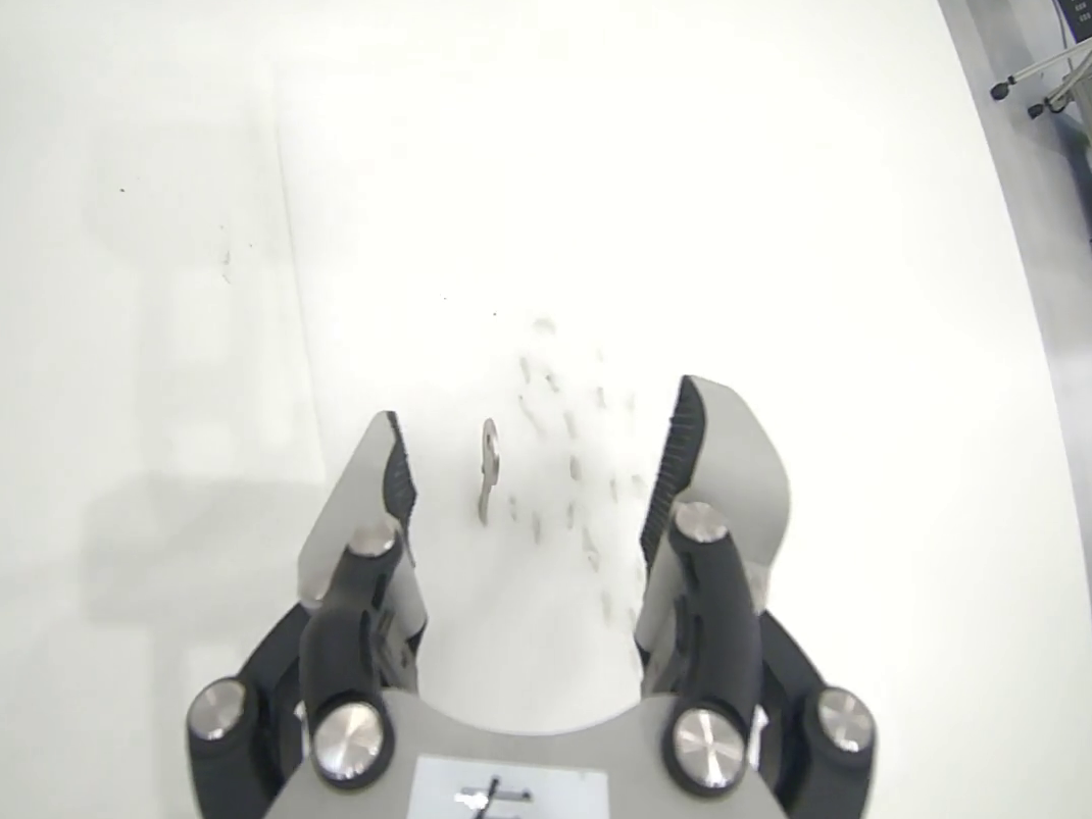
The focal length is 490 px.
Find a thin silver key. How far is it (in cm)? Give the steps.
Position in the image: (488, 473)
Edges: (486, 523), (492, 420)
Span in pixels = √((492 − 486)² + (523 − 420)²) = 103 px
Real span ≈ 3.2 cm
Distance = focal length × real span / span in pixels = 490 × 3.2 / 103 = 15.2 cm
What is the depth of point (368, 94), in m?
0.164
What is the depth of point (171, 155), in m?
0.142
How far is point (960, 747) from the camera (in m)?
0.202
